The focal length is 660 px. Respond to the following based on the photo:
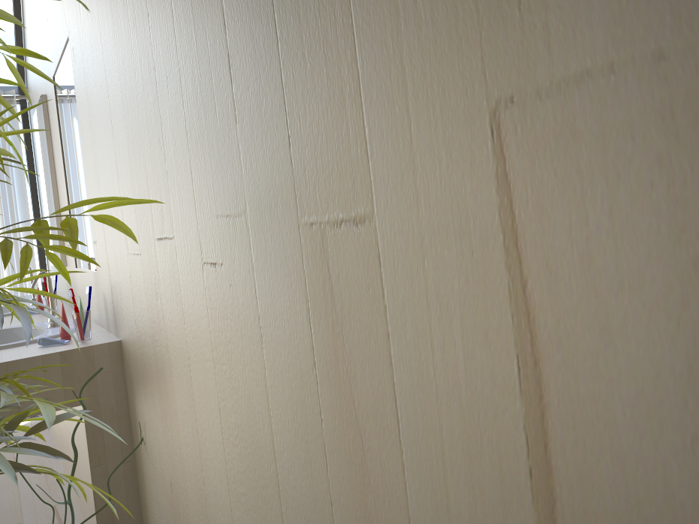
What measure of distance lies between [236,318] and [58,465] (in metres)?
2.79

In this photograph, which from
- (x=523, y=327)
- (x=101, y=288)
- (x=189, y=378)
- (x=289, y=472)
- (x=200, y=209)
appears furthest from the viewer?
(x=101, y=288)

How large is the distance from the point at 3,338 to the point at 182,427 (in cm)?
153

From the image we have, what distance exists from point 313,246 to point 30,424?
4.08 meters

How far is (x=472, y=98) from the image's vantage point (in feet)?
1.67

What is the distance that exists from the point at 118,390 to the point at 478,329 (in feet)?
5.99

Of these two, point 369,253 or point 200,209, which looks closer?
point 369,253

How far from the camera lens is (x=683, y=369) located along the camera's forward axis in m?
0.39

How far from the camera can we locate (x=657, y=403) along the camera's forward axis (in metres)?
0.40

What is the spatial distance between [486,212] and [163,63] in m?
0.97

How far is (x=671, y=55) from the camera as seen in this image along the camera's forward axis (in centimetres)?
36

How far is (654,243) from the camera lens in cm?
39

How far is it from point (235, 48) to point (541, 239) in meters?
0.63

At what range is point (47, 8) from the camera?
2813 mm

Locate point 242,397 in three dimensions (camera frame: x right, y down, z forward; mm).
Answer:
(-177, 222, 1113)

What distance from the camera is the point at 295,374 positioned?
35.4 inches

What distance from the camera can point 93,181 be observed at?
225 cm

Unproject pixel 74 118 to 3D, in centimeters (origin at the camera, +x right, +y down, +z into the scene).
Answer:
(-105, -55, 250)

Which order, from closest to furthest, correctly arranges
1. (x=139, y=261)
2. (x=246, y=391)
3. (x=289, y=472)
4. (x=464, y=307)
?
(x=464, y=307), (x=289, y=472), (x=246, y=391), (x=139, y=261)

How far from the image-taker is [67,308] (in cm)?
331

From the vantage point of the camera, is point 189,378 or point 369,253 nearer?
point 369,253

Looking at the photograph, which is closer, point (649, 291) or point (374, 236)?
point (649, 291)

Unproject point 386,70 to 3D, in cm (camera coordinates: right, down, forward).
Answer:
(3, -18, 61)
